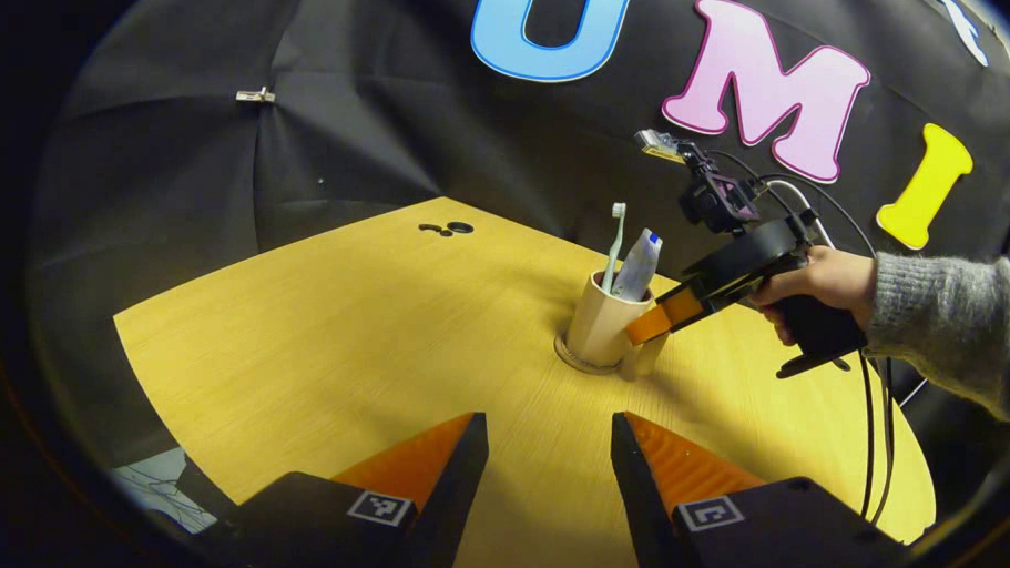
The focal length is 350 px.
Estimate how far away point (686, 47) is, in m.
0.469
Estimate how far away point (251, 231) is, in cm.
58.1
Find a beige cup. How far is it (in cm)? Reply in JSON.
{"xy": [594, 343], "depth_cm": 38.5}
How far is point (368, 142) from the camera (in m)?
0.682
